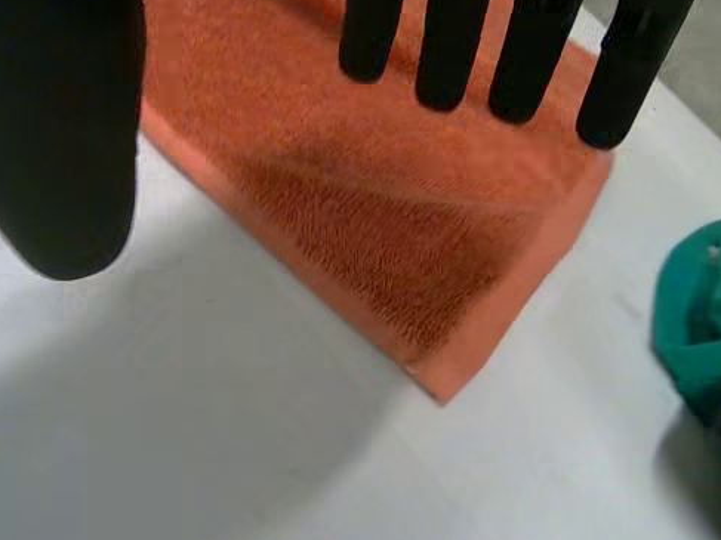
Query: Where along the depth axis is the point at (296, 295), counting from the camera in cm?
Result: 18.8
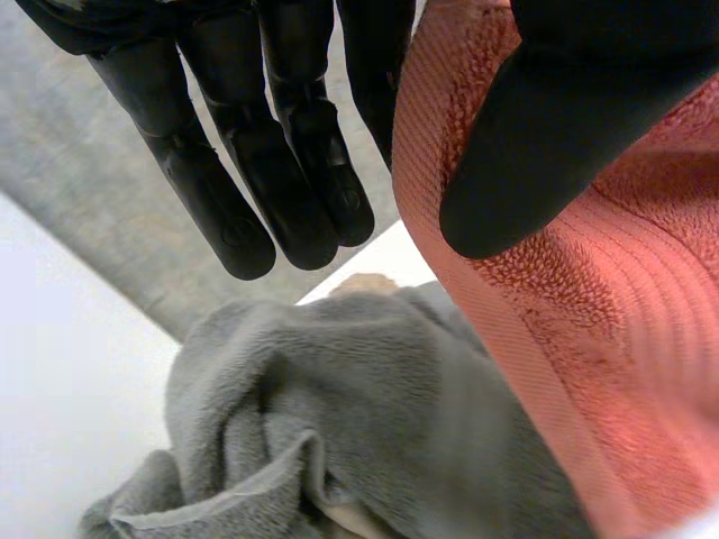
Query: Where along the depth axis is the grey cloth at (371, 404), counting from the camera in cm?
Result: 24.2
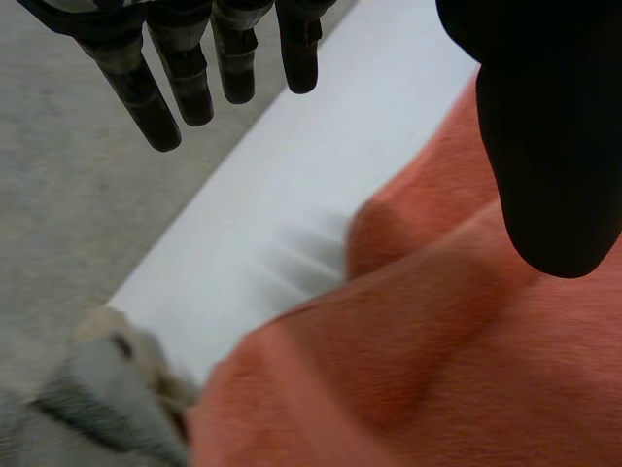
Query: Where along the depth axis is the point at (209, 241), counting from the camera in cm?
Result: 49.7
